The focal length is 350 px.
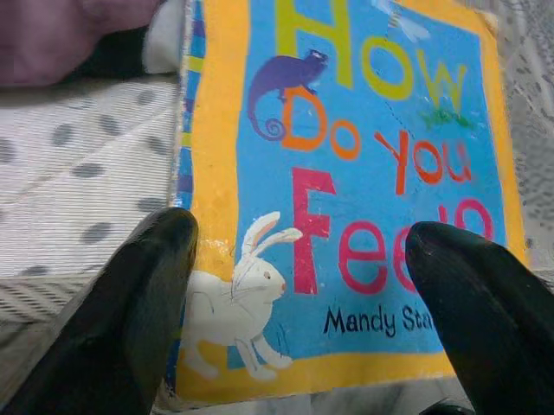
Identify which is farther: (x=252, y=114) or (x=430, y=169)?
(x=430, y=169)

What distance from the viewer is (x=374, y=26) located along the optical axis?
0.156 metres

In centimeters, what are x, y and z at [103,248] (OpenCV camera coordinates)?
(-5.4, 1.3, 10.7)

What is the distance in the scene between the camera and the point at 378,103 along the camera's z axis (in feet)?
0.480

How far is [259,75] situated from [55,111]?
6.9 centimetres

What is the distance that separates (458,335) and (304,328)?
4.6cm

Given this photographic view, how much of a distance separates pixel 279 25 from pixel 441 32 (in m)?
0.096

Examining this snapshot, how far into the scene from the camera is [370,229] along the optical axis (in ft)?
0.424

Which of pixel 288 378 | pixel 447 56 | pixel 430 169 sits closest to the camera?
pixel 288 378

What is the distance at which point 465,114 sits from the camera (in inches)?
6.75

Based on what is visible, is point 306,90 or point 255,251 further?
point 306,90

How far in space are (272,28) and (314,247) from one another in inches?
3.30

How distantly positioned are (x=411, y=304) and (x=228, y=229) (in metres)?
0.073

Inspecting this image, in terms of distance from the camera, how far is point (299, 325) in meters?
0.109

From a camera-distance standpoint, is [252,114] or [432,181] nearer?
[252,114]

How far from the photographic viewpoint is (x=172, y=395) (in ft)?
0.298

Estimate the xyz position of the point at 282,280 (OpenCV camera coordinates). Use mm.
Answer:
(1, 23, 110)

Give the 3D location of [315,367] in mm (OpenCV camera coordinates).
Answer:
(11, 50, 108)

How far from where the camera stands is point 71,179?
0.111 metres

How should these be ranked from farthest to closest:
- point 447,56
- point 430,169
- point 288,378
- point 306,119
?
point 447,56, point 430,169, point 306,119, point 288,378

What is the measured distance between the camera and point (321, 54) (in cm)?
13.9

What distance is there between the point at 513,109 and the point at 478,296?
0.563ft

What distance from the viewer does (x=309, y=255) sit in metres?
0.116
